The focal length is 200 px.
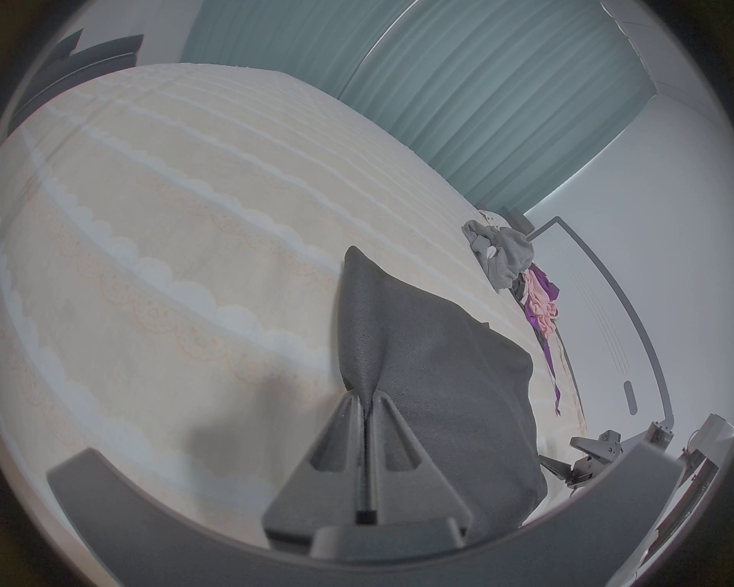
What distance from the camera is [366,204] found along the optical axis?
0.245 m

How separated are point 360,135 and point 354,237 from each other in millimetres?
494

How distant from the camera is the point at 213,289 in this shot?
0.310 ft

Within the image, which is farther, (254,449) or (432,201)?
(432,201)

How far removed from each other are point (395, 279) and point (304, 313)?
3.63 inches

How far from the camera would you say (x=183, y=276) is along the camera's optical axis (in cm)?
8.6

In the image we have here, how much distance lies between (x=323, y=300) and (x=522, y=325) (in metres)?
0.532

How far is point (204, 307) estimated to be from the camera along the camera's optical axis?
0.087 meters

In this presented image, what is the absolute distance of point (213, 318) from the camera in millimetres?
88

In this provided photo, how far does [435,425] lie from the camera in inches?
4.96

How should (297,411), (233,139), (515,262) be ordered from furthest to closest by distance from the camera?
(515,262)
(233,139)
(297,411)

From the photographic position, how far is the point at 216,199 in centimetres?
12.1

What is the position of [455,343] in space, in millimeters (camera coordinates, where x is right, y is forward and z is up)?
(89, 183, -49)

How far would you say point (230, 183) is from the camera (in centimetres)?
13.6

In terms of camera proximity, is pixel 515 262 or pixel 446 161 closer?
pixel 515 262

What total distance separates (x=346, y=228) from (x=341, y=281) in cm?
6.9

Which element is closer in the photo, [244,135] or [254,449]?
[254,449]

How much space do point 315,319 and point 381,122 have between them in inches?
61.01

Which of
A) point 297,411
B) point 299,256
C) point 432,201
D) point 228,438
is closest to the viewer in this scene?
point 228,438

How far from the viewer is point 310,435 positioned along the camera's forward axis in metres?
0.088

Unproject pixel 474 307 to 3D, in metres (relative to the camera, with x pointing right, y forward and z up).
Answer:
(0.168, 0.280, -0.021)

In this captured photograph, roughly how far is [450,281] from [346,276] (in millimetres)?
183

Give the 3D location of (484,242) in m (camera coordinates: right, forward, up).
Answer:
(0.307, 0.455, 0.132)
